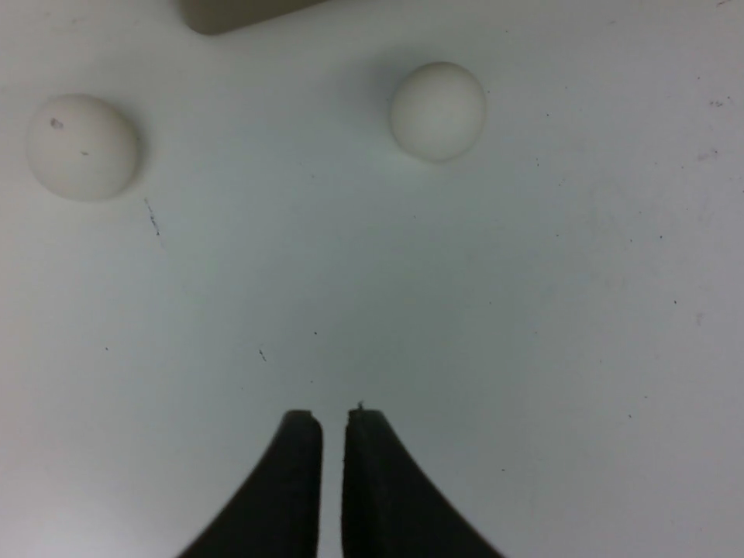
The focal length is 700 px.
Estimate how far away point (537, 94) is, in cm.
33.7
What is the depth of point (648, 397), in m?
0.31
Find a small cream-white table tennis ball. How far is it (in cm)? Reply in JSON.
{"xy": [80, 134], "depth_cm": 25.3}
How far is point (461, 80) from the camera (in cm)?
28.5
